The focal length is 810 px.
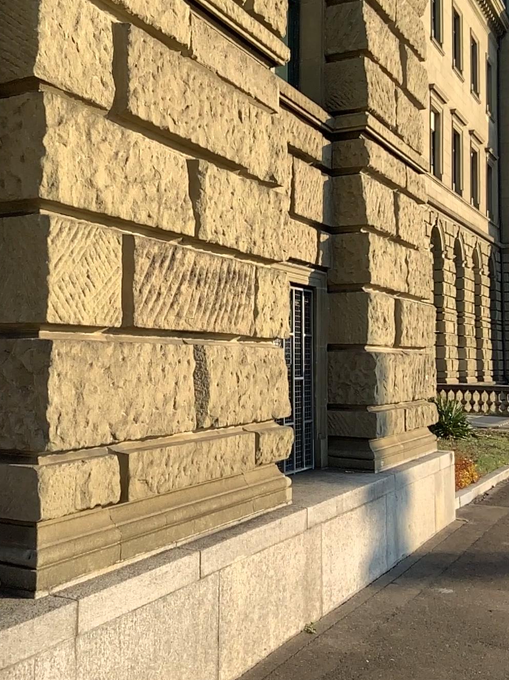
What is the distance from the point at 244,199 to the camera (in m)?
4.94

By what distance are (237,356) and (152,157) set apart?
1293 mm

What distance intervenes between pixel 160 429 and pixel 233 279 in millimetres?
1130

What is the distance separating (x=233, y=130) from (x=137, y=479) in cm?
221

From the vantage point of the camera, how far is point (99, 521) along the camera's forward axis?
3531 mm

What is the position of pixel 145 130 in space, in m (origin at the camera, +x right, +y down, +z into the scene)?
(-0.53, -1.02, 3.90)

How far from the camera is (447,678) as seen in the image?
435 centimetres

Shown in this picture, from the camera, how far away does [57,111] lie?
3288 millimetres

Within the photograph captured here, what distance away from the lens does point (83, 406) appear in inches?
134

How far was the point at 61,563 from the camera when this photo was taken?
10.9 ft

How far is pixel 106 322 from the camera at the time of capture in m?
3.55

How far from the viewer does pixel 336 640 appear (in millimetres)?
4894

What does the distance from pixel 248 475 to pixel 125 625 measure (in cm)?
147

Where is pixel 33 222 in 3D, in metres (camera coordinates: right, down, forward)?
(-0.91, -0.49, 3.31)

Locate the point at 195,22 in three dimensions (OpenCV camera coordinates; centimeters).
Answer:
(-33, -176, 442)

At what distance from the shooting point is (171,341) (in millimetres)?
4045
